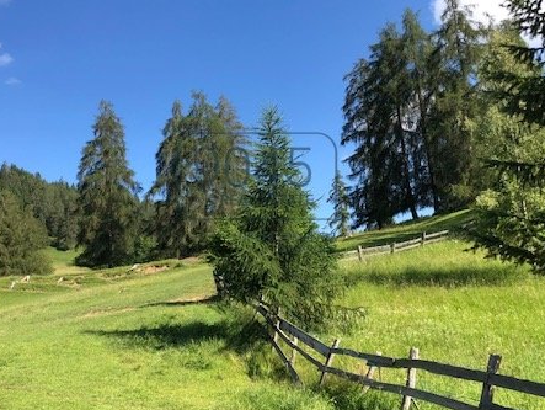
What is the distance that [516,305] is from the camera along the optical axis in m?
23.0

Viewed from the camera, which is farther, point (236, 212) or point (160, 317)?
point (160, 317)

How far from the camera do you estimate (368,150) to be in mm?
60601

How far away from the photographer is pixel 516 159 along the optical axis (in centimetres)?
925

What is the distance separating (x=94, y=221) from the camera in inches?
2589

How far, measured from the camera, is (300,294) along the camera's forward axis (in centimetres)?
1930

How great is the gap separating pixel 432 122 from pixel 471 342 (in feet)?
129

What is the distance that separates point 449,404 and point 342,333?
10.6 m

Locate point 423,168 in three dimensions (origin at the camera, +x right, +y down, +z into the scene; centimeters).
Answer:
(1456, -359, 5833)

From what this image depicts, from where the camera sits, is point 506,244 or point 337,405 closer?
point 506,244

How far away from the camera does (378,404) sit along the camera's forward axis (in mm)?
11547

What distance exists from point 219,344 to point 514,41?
25.5m

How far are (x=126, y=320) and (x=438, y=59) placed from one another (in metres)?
41.1

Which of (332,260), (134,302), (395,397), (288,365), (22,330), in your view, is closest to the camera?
(395,397)

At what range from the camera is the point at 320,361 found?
15.3 m

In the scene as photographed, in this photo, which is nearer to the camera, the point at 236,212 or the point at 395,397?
the point at 395,397

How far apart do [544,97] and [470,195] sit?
1481 inches

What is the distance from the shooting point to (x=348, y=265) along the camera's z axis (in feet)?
108

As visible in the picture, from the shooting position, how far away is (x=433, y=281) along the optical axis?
2711cm

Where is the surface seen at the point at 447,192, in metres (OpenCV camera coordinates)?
(15.28, -1.11, 53.22)

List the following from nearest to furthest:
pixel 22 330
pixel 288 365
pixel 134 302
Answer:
pixel 288 365 < pixel 22 330 < pixel 134 302

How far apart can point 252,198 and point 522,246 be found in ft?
41.0

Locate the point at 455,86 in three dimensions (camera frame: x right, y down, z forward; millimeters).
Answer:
(16206, -10484, 53358)
